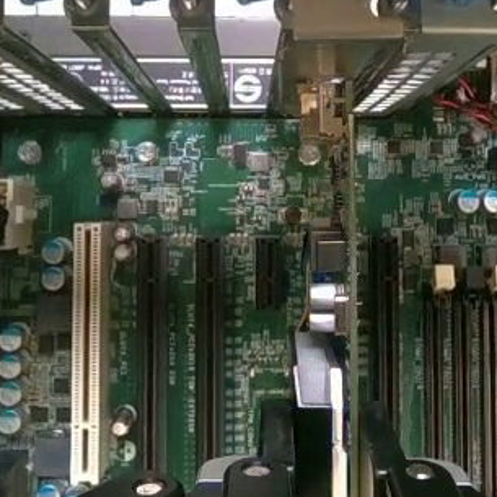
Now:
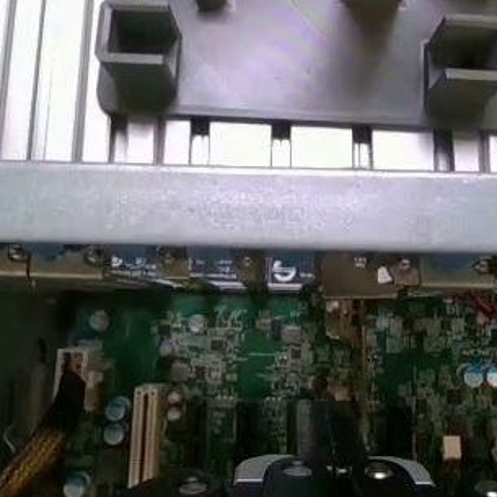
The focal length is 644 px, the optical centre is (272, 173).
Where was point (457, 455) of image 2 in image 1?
[449, 286]
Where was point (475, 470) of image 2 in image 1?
[469, 301]
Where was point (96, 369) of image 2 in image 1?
[28, 204]
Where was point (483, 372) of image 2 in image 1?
[479, 196]
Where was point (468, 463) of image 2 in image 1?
[462, 295]
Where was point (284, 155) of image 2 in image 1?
out of view
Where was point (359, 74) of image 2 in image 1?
out of view
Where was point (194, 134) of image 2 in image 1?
out of view
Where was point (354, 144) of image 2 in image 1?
out of view
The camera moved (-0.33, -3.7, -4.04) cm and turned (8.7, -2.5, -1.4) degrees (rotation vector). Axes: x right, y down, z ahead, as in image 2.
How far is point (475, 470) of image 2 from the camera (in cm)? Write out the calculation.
In image 1: (469, 301)
Lens distortion: small
With the camera's turn undone = (469, 301) rotated by (-8.7, 2.5, 1.4) degrees = (505, 415)
Shift in y = 415 - 470 = -55 px
Pixels from centre = 415 - 173 = 242 px
Depth = (focal length * move down - pixels from centre * move ahead) / shift = (644 * (-3.7) - 242 * (-4.04)) / (-55) = (-2382.8 - (-977.68)) / (-55) = -1405.12 / (-55) = 25.5 cm
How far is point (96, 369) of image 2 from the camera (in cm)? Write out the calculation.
In image 1: (28, 204)
Lens distortion: small
With the camera's turn undone = (28, 204) rotated by (-8.7, 2.5, 1.4) degrees = (54, 297)
Shift in y = 297 - 369 = -72 px
Pixels from centre = 297 - 173 = 124 px
Depth = (focal length * move down - pixels from centre * move ahead) / shift = (644 * (-3.7) - 124 * (-4.04)) / (-72) = (-2382.8 - (-500.96)) / (-72) = -1881.84 / (-72) = 26.1 cm
